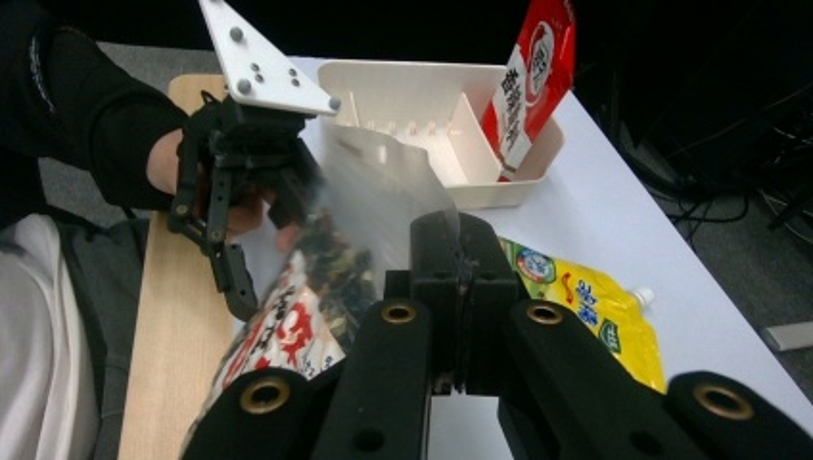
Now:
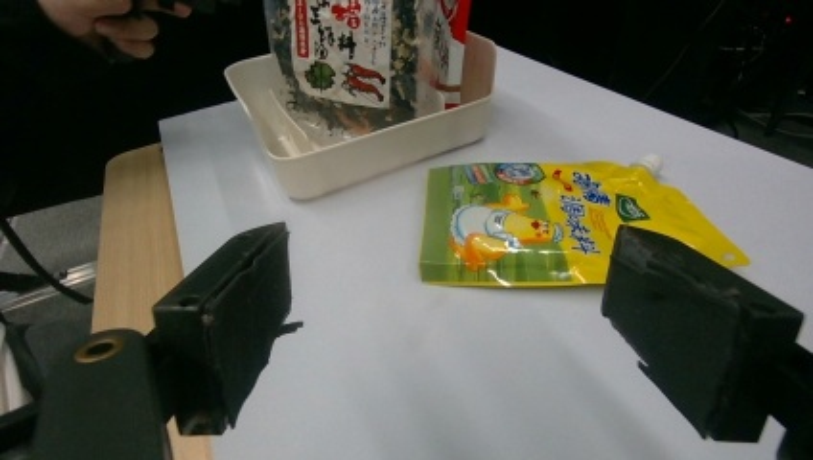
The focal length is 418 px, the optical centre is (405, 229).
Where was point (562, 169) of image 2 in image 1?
[572, 273]
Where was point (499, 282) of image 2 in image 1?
hidden
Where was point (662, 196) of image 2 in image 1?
[639, 332]
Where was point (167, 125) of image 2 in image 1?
hidden
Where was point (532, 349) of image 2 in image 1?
[489, 433]
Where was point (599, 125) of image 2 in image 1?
[620, 228]
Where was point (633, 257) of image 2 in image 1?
on the gripper
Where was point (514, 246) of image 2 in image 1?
hidden
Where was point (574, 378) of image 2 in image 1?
out of view
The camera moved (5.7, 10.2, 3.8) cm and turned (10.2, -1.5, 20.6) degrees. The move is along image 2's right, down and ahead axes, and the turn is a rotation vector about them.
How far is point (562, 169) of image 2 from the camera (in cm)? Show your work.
Match in image 1: (572, 273)
Lens distortion: small
Without the rotation = (572, 273) rotated by (-10.2, 1.5, -20.6) degrees = (607, 283)
Disparity in y = 283 - 169 = 114 px
Pixels from centre = 283 - 229 = 54 px
Depth = (focal length * move down - pixels from centre * move ahead) / disparity = (418 * 10.2 - 54 * 3.8) / 114 = (4263.6 - 205.2) / 114 = 4058.4 / 114 = 35.6 cm
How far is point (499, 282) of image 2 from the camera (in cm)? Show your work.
Match in image 1: hidden, so can't triangulate
Depth ≈ 27.7 cm
